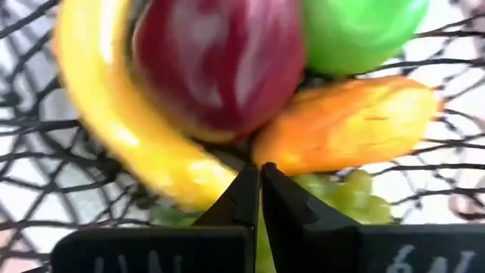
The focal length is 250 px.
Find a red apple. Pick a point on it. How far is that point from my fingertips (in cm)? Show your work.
Where the fingertips would meet: pixel (264, 177), depth ≈ 10.9 cm
Red apple: pixel (220, 54), depth ≈ 9.9 cm
Ahead = object depth - fingertip depth = 9.9 - 10.9 = -1.0 cm
Right of the fingertips ≈ -1.9 cm
Down from the fingertips ≈ -5.1 cm
Straight-line distance = sqrt(ahead^2 + right^2 + down^2) = sqrt((-1.0)^2 + (-1.9)^2 + (-5.1)^2) = 5.5 cm
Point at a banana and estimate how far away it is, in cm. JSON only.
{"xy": [170, 163], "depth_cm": 12.2}
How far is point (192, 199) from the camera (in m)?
0.122
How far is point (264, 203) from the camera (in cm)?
9.3
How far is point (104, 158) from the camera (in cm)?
16.0
